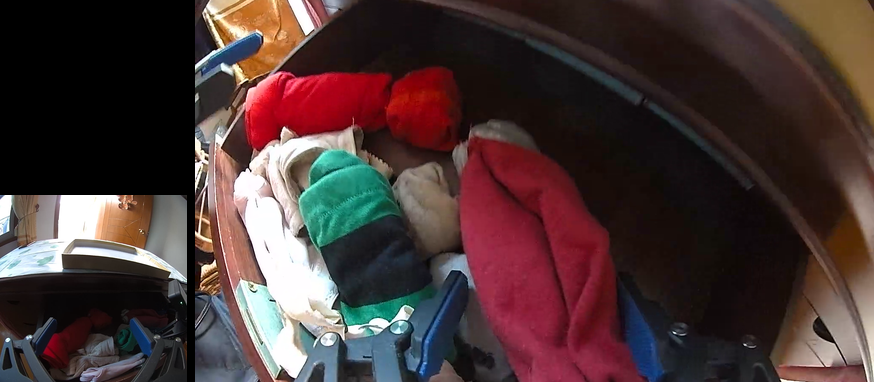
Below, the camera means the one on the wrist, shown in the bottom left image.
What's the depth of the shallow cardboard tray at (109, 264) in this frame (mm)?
171 mm
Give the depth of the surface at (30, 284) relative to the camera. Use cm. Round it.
16 cm
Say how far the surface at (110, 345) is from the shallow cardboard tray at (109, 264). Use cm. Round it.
16 cm
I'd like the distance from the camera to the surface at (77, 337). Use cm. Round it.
16 cm
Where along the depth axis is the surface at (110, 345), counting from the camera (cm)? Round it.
14 cm
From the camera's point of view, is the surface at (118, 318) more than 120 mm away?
yes
